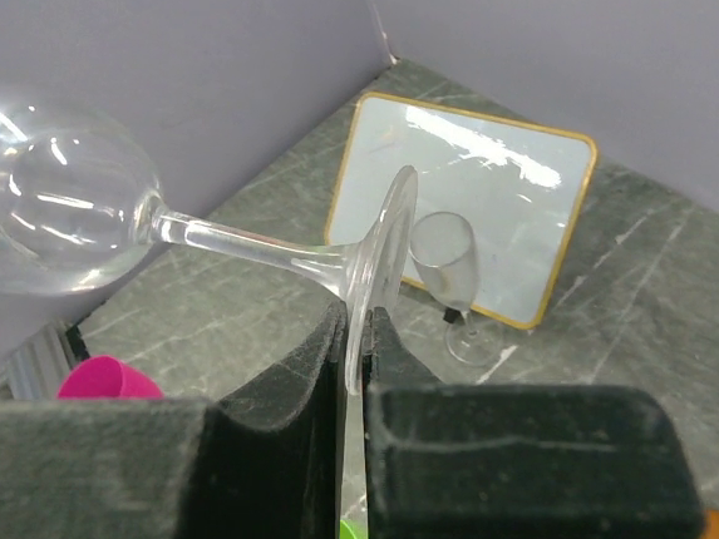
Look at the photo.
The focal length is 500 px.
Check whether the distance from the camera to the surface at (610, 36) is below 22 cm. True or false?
false
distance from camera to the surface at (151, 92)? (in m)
approx. 0.685 m
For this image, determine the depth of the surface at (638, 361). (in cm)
approx. 49.3 cm
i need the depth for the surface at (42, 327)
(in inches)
approx. 31.5 in
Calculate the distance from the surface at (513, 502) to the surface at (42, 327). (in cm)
approx. 92.7 cm
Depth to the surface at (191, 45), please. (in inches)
approx. 26.9 in
